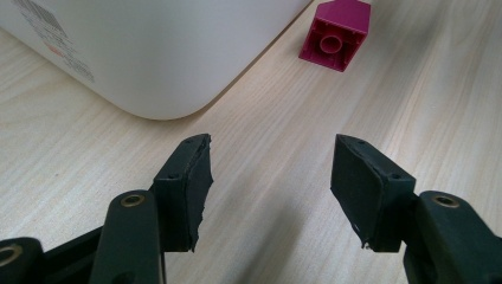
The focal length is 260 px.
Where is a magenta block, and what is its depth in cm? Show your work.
Position in the image: (340, 23)
Edges: (312, 23), (361, 41)
Size in the image = √((361 - 312)² + (41 - 23)²) = 52 px
True size ≈ 3.0 cm
Depth = focal length × true size / size in the image = 260 × 3.0 / 52 = 15.0 cm
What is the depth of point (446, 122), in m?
0.163
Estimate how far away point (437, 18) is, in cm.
21.5
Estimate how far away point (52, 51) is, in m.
0.109
